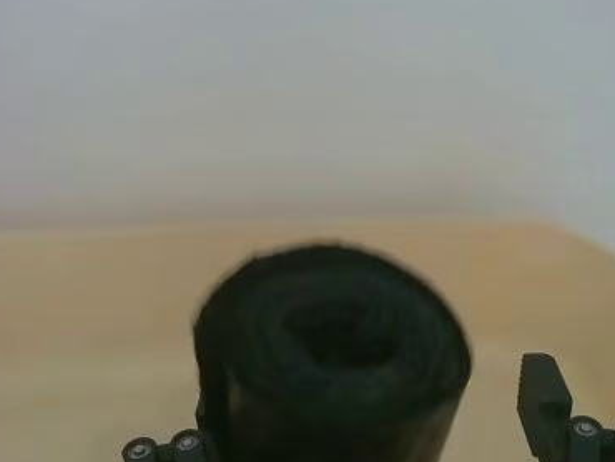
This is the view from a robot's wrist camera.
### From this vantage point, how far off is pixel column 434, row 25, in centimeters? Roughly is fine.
Around 26 centimeters

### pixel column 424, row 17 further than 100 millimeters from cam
Yes

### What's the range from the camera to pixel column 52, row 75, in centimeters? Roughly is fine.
Around 27 centimeters

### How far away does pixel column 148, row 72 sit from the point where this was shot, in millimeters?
Around 268 millimeters

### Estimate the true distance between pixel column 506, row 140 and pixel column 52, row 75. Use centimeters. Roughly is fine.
Around 20 centimeters

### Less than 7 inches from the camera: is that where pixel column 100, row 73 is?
No

